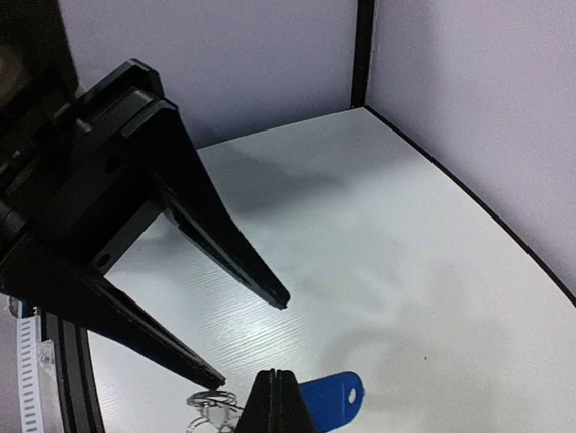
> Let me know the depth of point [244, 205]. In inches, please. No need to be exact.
23 inches or so.
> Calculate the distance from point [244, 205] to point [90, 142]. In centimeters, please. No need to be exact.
approx 50 centimeters
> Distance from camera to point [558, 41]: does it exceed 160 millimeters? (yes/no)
Yes.
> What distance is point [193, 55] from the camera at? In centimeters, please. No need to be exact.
63 centimeters or so.
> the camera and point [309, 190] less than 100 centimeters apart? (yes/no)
Yes.
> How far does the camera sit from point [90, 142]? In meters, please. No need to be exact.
I'd say 0.09 meters.
